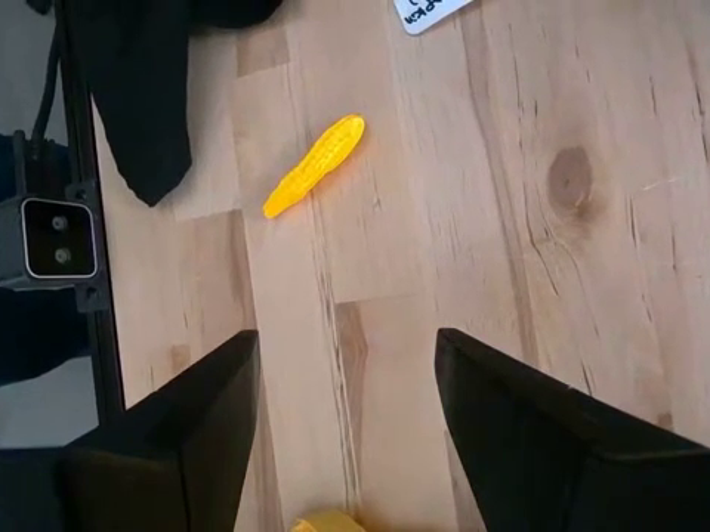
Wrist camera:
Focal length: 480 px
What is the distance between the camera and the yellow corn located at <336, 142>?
22.4 centimetres
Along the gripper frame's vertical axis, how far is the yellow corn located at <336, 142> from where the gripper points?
Up: 3.1 centimetres
